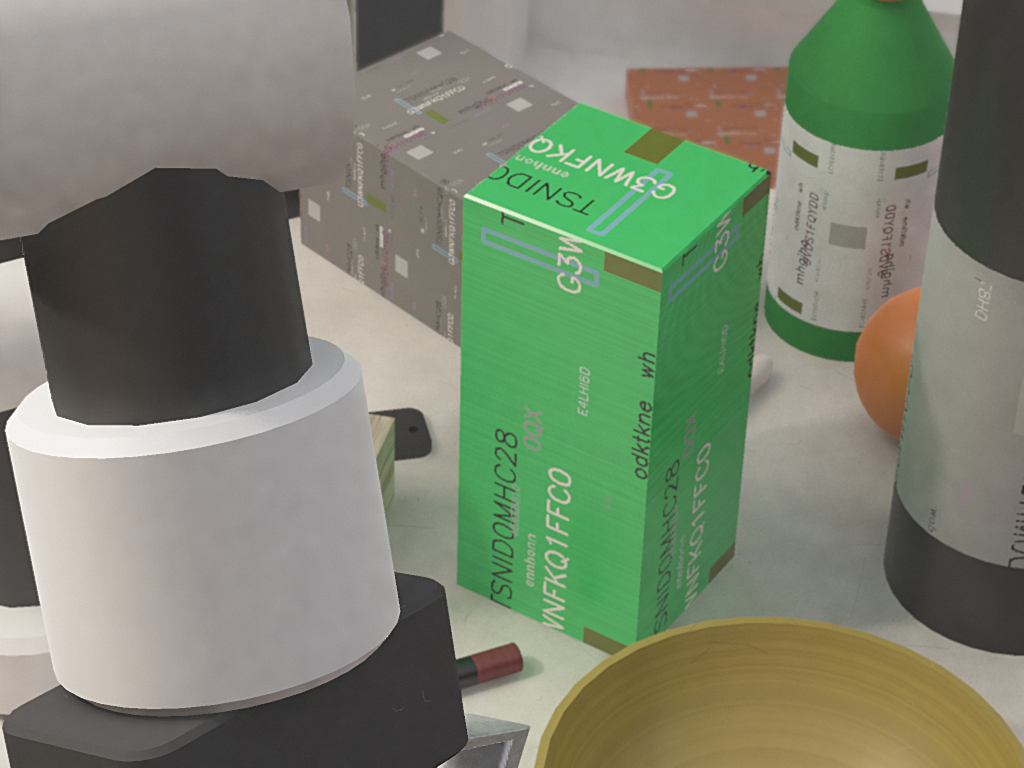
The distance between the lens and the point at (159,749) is 52.3 cm.
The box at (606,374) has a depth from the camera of 88.3 cm.
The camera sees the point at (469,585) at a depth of 97.4 cm.
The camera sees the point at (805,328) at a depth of 108.8 cm.
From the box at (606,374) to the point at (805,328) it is 22.4 cm.
